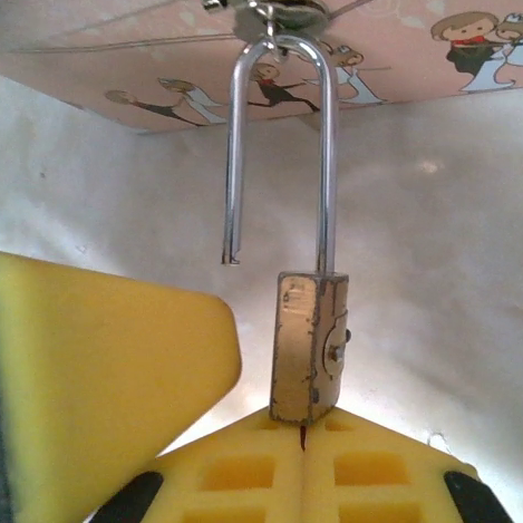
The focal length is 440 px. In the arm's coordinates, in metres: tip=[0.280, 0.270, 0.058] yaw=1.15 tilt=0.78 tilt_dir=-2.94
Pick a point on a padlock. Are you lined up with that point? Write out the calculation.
Padlock: pixel (307, 345)
Going straight down, the gripper lands at: (378, 395)
Offset right in the picture ≈ 0.011 m (as if seen from straight overhead; perspective puts the point's pixel left of the landing spot)
Offset up in the picture ≈ 0.018 m
Picture right, in the arm's axes = (cos(yaw), sin(yaw)) = (cos(1.15), sin(1.15)) = (0.408, 0.913)
Picture up, in the arm's axes = (-sin(yaw), cos(yaw)) = (-0.913, 0.408)
Move = offset right × picture right + offset up × picture up = 0.011 × (0.408, 0.913) + 0.018 × (-0.913, 0.408) = (-0.012, 0.017) m
New position = tip + move = (0.280, 0.270) + (-0.012, 0.017) = (0.268, 0.287) m
Length of the move = √((-0.012)² + 0.017²) = 0.021 m
Lined up (within 0.02 m)? 0.021 ≥ 0.02, so no
